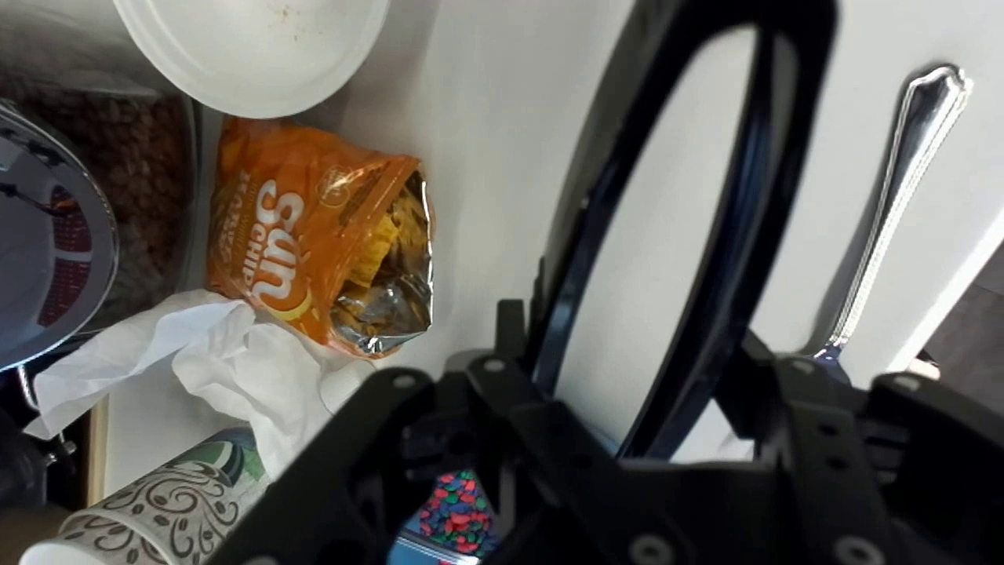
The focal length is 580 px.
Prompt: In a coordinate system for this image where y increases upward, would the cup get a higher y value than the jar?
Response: no

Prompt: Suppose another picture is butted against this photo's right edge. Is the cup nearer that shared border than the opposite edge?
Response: no

